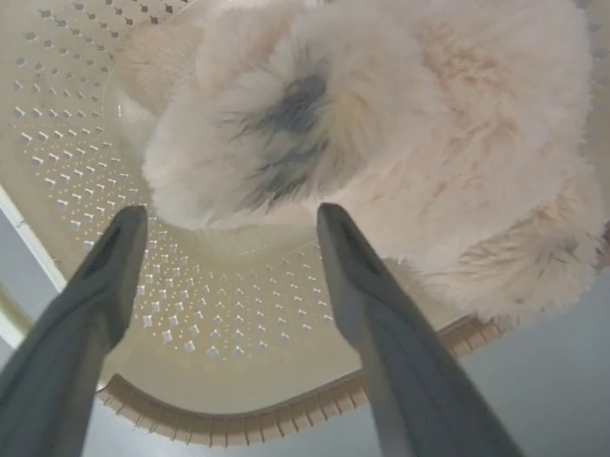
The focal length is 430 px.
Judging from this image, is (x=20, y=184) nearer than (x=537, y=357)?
Yes

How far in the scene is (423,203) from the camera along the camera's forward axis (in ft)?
0.463

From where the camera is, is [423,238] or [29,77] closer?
[423,238]

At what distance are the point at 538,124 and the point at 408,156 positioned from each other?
38 millimetres

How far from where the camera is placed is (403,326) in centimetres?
6.8

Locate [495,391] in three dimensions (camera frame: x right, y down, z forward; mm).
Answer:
(150, 130, 371)

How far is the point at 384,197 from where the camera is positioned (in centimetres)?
14.0

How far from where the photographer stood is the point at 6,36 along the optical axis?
16.5cm

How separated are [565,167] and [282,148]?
10.4cm

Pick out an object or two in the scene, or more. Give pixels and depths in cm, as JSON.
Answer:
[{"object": "cream perforated plastic basket", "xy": [41, 106], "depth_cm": 20.0}, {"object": "fluffy cream plush laundry", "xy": [389, 114], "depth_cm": 10.5}]

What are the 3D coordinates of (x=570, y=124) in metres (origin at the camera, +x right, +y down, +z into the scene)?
(0.077, -0.031, 0.132)

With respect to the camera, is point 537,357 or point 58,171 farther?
point 537,357

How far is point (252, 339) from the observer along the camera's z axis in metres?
0.237

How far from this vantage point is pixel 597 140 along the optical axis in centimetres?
22.2

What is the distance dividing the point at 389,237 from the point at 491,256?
0.138ft

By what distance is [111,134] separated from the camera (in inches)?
10.64

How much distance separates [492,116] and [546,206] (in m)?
0.049

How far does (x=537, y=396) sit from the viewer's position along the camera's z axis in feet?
1.235
